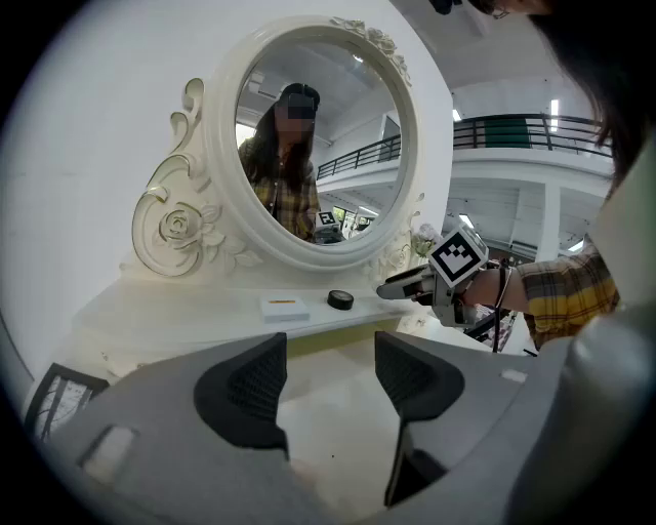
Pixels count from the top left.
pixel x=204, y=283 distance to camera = 21 centimeters.
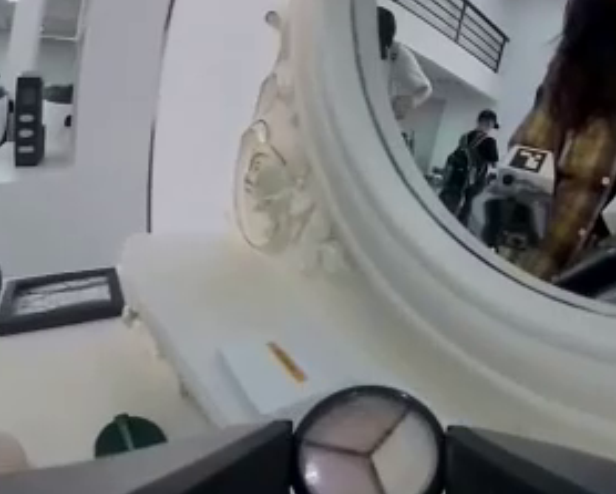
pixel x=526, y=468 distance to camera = 5 centimeters.
